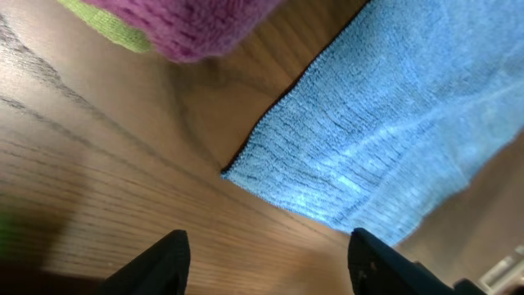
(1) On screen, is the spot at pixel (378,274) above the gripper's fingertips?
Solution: no
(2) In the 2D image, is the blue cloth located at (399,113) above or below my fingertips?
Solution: above
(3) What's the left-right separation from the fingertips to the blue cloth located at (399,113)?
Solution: 11.2 centimeters right
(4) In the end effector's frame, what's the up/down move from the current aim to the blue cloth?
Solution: 0.2 centimeters up
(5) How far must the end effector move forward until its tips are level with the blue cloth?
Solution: 13.7 centimeters
